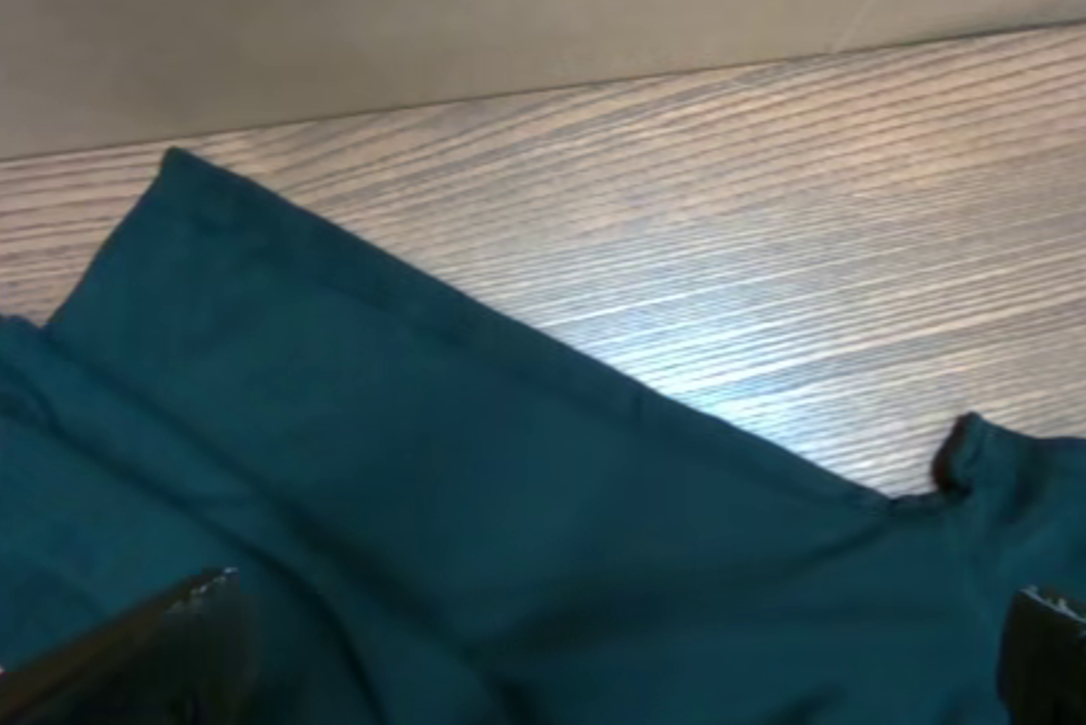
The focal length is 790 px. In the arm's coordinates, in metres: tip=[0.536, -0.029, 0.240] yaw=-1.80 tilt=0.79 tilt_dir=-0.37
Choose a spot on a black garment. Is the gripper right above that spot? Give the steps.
Black garment: pixel (575, 585)
Going straight down, the gripper lands at: (544, 603)
Offset right in the image: about 0.013 m
Offset up in the image: about 0.007 m
Image right, in the arm's axes = (cos(yaw), sin(yaw)) = (cos(-1.80), sin(-1.80)) = (-0.227, -0.974)
Image up, in the arm's axes = (-sin(yaw), cos(yaw)) = (0.974, -0.227)
Move = offset right * image right + offset up * image up = 0.013 * (-0.227, -0.974) + 0.007 * (0.974, -0.227) = (0.004, -0.014) m
Goal = tip + move = (0.536, -0.029) + (0.004, -0.014) = (0.540, -0.043) m
Length of the move = sqrt(0.004^2 + (-0.014)^2) = 0.015 m
Lined up (within 0.02 m)? 0.015 < 0.02, so yes
